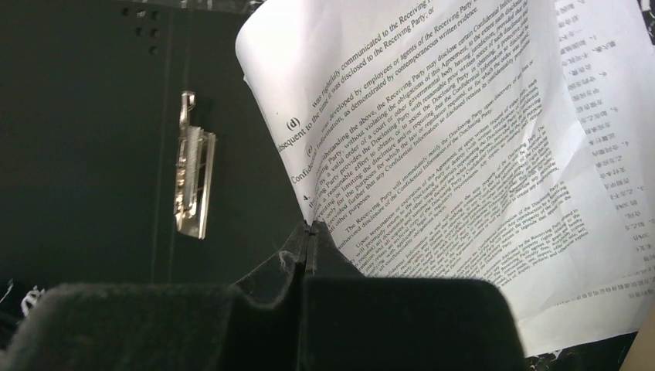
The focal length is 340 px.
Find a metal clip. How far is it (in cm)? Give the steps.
Position in the image: (194, 151)
Opposite edges: (177, 163), (212, 166)
Apparent size = √((212 − 177)² + (166 − 163)²) = 35 px
True size ≈ 3.3 cm
Distance from the camera = focal length × true size / apparent size = 340 × 3.3 / 35 = 32.1 cm
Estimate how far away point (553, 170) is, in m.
0.244
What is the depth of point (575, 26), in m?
0.237
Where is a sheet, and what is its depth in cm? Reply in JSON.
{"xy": [512, 197], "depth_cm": 24.1}
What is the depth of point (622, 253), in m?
0.252
